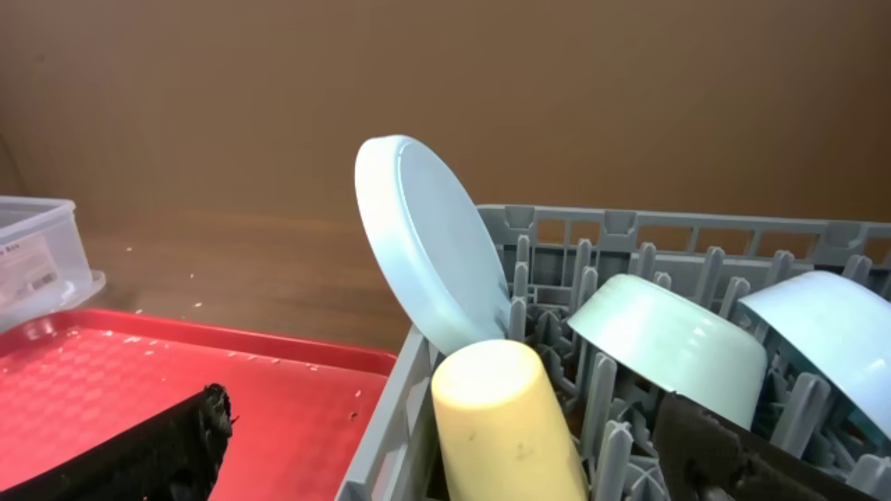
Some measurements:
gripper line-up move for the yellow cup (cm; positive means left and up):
-3.0, -8.3
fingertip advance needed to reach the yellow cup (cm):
8.3
